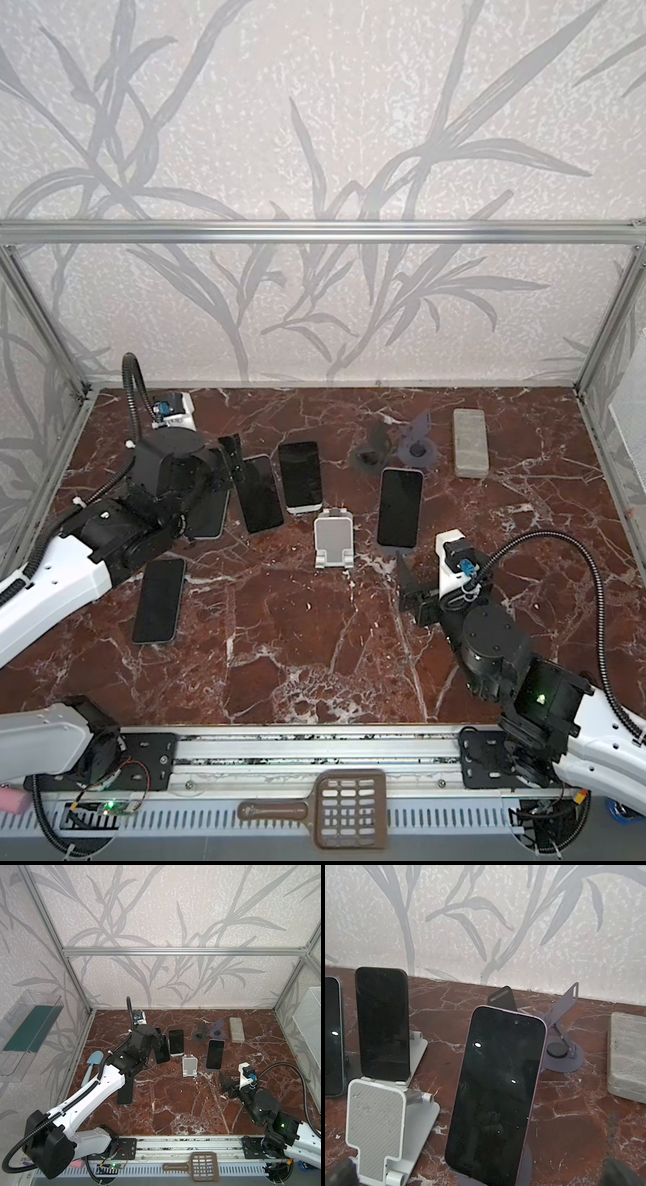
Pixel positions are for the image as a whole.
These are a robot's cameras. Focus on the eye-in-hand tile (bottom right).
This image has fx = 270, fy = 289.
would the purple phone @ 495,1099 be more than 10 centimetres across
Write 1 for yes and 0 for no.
0

